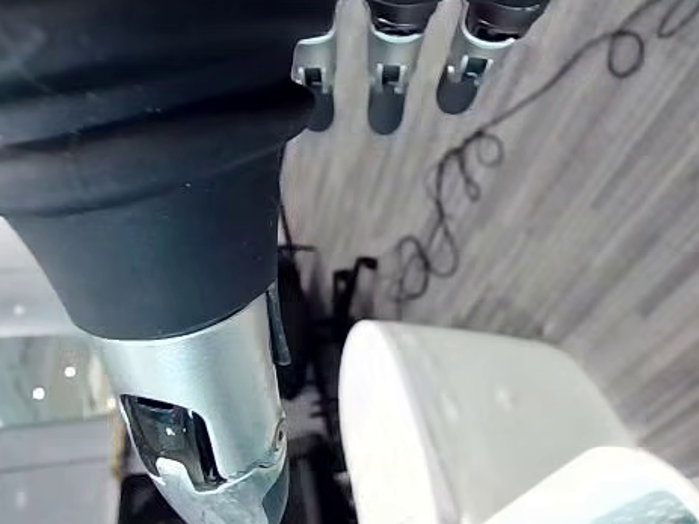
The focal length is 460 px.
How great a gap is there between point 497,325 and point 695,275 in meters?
0.446

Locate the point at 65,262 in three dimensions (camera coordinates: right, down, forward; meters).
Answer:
(-0.038, 0.000, 0.060)

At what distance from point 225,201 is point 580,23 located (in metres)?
0.944

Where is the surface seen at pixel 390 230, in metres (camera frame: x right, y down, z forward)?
(0.139, -0.114, 1.574)

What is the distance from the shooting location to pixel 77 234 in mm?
57

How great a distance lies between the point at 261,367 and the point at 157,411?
0.062 ft

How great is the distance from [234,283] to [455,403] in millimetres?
733

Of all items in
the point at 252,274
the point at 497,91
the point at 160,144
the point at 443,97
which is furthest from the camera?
the point at 497,91

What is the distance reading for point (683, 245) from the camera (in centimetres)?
66.7

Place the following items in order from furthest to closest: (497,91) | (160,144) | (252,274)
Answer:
(497,91) → (252,274) → (160,144)

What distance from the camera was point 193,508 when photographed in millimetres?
104

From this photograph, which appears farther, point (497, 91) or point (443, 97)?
point (497, 91)

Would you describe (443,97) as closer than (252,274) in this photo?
No

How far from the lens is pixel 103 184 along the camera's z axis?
0.052 meters

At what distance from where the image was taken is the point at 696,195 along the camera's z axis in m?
0.647

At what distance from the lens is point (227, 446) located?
9.0cm

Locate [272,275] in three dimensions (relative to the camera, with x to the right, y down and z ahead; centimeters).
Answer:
(-1.4, 0.2, 7.9)

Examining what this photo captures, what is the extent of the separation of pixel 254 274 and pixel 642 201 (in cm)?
80.6

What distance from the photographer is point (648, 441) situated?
0.736 m

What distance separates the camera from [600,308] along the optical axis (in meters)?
0.798

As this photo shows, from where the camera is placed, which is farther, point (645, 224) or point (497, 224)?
point (497, 224)

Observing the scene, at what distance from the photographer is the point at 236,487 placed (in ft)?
0.328

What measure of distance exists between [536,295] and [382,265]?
2.474 feet
